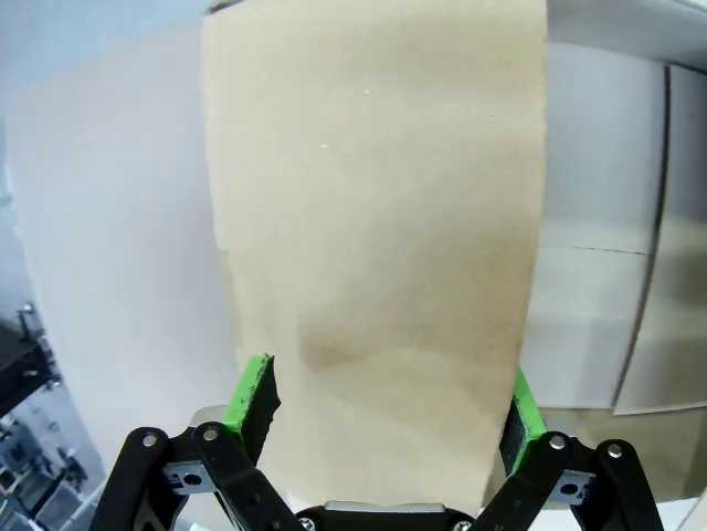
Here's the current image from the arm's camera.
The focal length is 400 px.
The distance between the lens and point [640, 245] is 20.8 centimeters.
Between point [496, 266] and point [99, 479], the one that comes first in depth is point [496, 266].
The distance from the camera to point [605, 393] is 24.6 centimeters.
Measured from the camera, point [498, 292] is 11.1 centimeters away.
